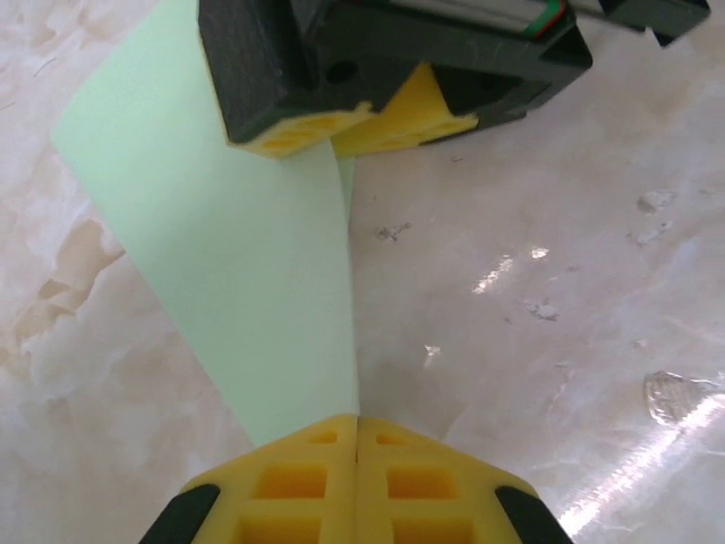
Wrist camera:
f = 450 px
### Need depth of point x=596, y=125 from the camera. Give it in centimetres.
Around 14.1 centimetres.

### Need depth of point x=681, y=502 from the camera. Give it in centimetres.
Around 12.4 centimetres.

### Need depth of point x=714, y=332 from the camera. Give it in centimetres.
Around 12.7 centimetres.

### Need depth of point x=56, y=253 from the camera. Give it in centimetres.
Around 18.5 centimetres.

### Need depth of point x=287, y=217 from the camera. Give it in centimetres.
Around 16.2 centimetres.

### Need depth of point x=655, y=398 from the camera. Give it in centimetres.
Around 12.9 centimetres.

